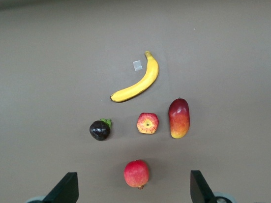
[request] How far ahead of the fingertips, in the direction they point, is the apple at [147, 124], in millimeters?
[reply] 391 millimeters.
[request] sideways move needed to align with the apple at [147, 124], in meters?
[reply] Right: 0.010 meters.
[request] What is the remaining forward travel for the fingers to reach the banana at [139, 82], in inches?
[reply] 16.7 inches.
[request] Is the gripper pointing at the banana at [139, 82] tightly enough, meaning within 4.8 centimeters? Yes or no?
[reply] No.
